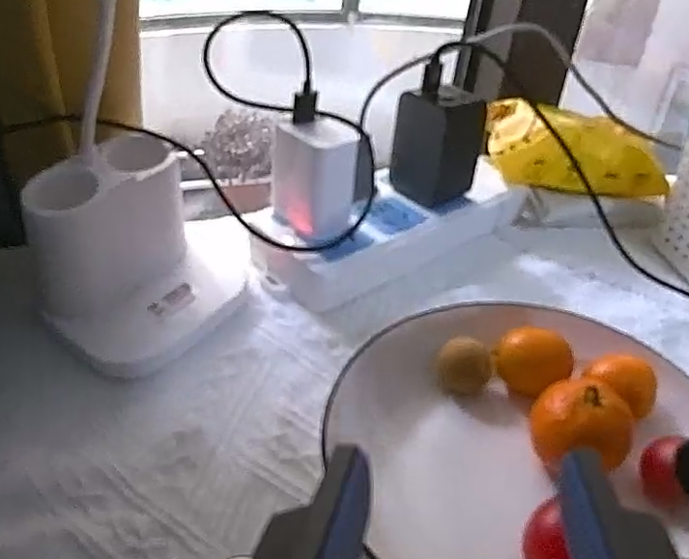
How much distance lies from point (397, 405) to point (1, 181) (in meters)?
0.26

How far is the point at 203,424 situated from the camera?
0.25 metres

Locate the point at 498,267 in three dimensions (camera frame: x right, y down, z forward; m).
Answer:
(0.093, -0.008, 0.354)

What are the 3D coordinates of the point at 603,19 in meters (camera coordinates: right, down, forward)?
(0.821, -0.889, 1.707)

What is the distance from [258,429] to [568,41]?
371 mm

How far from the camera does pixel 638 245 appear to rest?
38.9 cm

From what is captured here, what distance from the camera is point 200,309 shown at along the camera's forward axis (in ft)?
0.96

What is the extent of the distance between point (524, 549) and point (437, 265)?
200 millimetres

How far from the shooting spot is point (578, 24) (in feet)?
1.35

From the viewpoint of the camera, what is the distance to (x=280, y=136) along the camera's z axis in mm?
309

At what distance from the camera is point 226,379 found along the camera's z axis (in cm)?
27.1

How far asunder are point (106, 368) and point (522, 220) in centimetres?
28.8

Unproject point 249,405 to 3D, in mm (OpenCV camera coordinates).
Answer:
(-43, 55, 259)

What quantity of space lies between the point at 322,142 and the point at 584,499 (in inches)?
9.19

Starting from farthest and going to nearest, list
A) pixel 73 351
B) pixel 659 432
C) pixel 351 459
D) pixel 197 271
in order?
1. pixel 197 271
2. pixel 73 351
3. pixel 659 432
4. pixel 351 459

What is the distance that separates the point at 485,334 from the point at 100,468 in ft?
0.61

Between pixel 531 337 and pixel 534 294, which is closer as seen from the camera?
pixel 531 337

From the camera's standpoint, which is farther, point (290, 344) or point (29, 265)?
point (29, 265)

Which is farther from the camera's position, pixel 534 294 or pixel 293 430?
pixel 534 294

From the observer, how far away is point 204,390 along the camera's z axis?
26.4cm

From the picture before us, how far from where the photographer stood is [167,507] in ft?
0.70

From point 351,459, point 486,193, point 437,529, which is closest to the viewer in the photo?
point 351,459

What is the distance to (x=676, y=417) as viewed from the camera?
237 mm
